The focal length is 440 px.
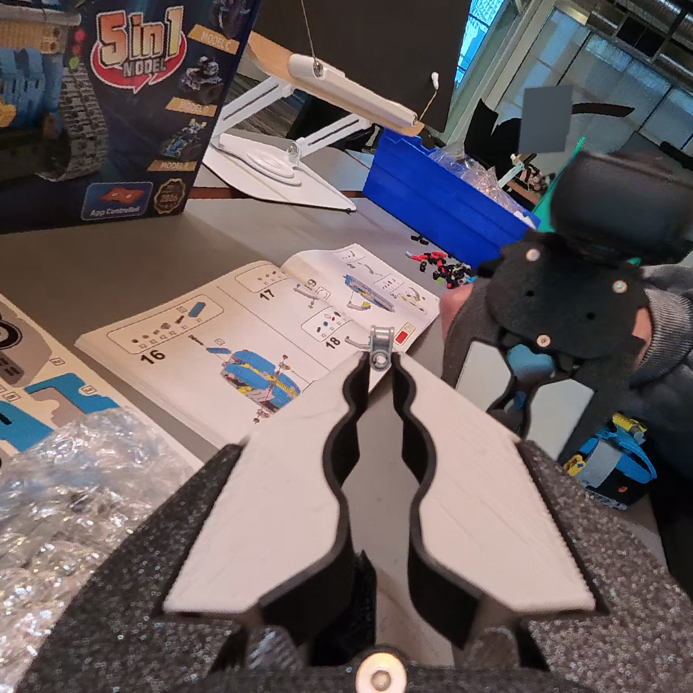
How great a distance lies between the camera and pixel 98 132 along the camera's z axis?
27.7 centimetres

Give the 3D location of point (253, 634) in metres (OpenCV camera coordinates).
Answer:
(-0.013, 0.040, 0.057)

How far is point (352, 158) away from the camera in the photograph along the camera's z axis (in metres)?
0.96

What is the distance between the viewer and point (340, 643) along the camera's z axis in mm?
155

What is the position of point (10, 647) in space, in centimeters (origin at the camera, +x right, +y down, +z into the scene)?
(-6.9, 6.2, 9.0)

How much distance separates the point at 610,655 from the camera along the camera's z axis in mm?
50

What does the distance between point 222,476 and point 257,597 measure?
2.9 cm

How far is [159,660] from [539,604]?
0.05m

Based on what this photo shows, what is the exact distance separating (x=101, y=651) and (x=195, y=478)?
0.03 m

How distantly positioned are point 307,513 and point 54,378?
0.583 ft

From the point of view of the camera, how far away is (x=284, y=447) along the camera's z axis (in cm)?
9.3

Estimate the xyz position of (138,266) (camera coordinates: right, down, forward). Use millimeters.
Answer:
(-131, -48, 303)

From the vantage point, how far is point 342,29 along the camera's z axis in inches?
18.08

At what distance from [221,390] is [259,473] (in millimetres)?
160

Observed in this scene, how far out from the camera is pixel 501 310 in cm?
21.9

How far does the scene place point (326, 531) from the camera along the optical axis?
72 mm

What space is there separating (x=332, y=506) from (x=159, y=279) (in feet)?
0.86

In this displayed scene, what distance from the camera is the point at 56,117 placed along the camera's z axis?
25.3 centimetres
